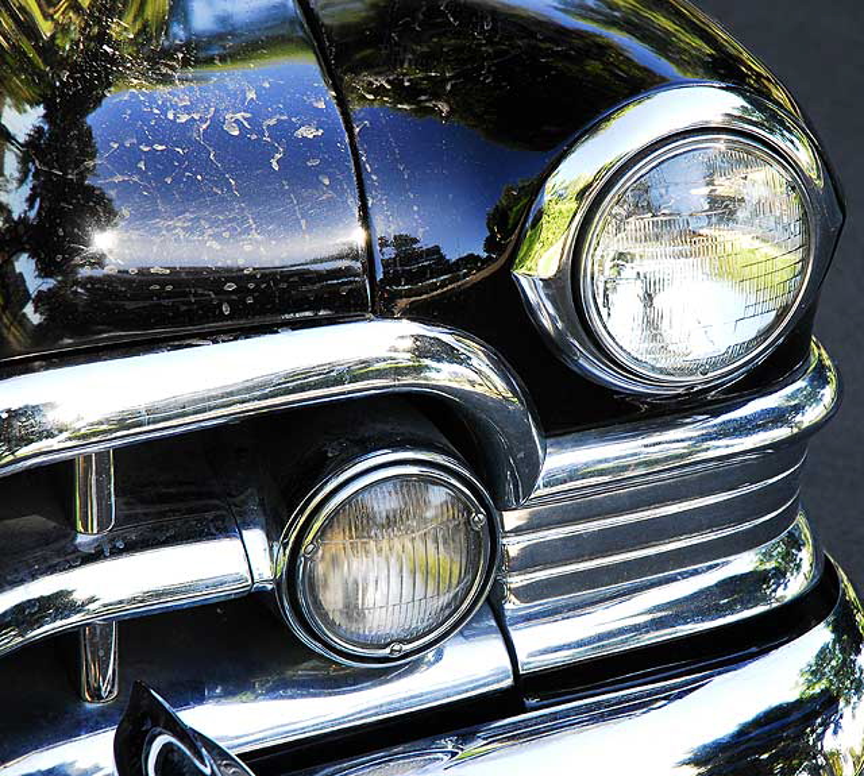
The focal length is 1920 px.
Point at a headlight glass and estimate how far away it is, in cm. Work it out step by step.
Pixel: (695, 258)
Edge pixels: (623, 363), (768, 153)
Apparent size = sqrt((768 - 623)^2 + (363 - 153)^2) = 255 px
Actual size ≈ 17.0 cm
Distance = focal length * actual size / apparent size = 1920 * 17.0 / 255 = 128.0 cm
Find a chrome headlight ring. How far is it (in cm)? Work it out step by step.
Pixel: (616, 162)
Edge pixels: (532, 316), (786, 114)
Apparent size = sqrt((786 - 532)^2 + (316 - 114)^2) = 325 px
Actual size ≈ 21.2 cm
Distance = focal length * actual size / apparent size = 1920 * 21.2 / 325 = 125.2 cm
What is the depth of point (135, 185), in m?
1.185
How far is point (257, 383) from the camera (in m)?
1.188
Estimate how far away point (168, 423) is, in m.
1.173
